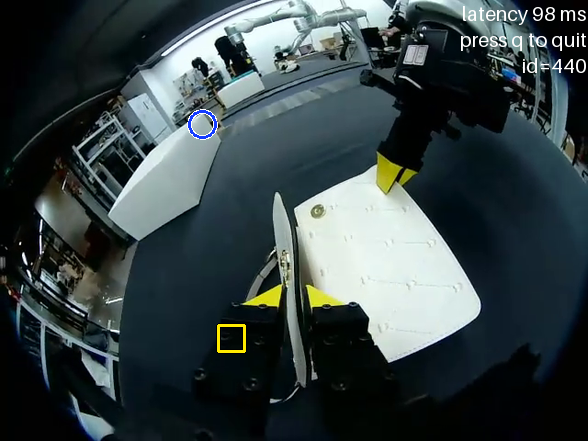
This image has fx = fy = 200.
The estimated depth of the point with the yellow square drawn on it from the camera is 7 cm.
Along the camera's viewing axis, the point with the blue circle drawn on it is 58 cm out.
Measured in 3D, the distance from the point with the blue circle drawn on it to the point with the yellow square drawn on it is 71 cm.
